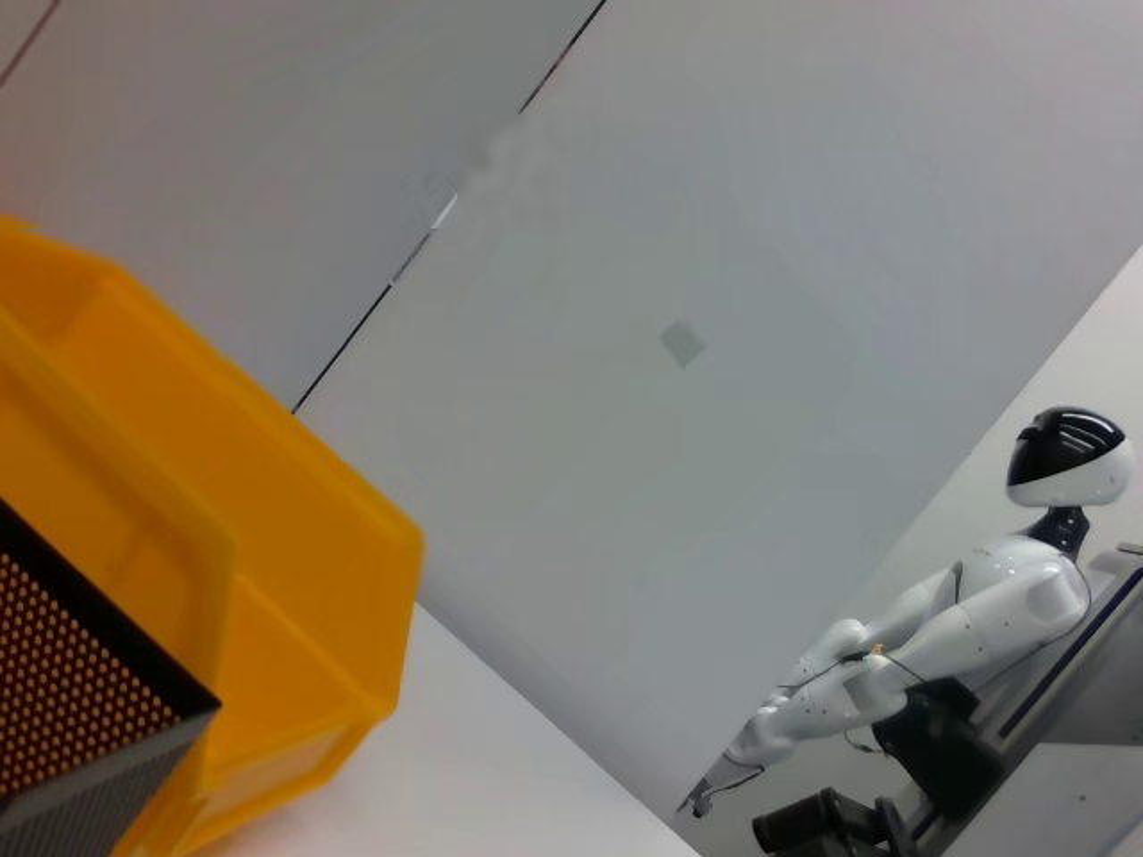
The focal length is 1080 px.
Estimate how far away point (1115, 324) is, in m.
2.343
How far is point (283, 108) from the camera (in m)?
0.554
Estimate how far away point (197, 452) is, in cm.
44.0
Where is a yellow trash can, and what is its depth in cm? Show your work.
Pixel: (299, 620)
Opposite edges: (133, 281), (301, 793)
Apparent size = √((301 - 133)² + (793 - 281)²) = 539 px
True size ≈ 22.2 cm
Distance from the camera = focal length · true size / apparent size = 1080 · 22.2 / 539 = 44.5 cm
